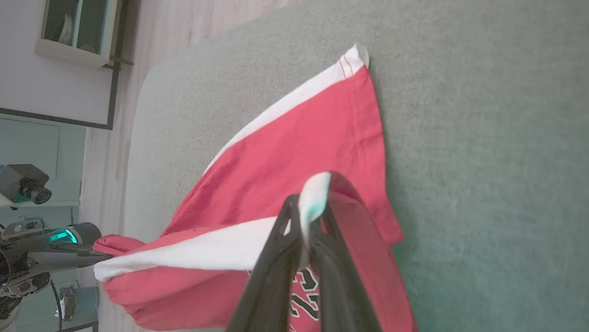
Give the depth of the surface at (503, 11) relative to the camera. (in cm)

13.1 cm.

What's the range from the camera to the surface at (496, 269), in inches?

4.5 in.

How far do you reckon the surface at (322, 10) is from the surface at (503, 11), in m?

0.139 m.

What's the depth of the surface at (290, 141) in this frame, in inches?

8.2 in.

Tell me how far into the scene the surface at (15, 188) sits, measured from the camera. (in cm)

25.2 cm.

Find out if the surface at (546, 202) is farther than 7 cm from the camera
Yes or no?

Yes.

